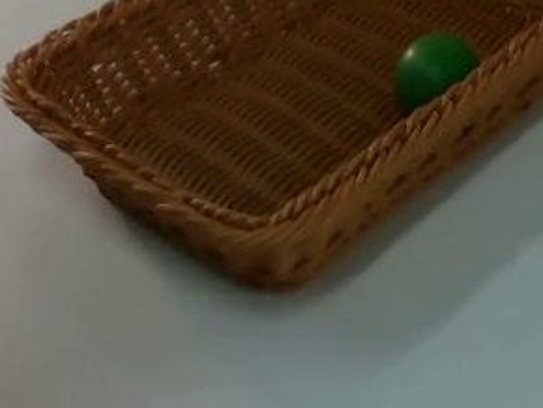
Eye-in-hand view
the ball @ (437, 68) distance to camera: 56.3 centimetres.
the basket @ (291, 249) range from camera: 48.3 centimetres.
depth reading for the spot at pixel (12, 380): 50.6 centimetres.
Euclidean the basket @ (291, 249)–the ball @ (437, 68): 13.8 centimetres.
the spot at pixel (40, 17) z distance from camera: 71.5 centimetres.
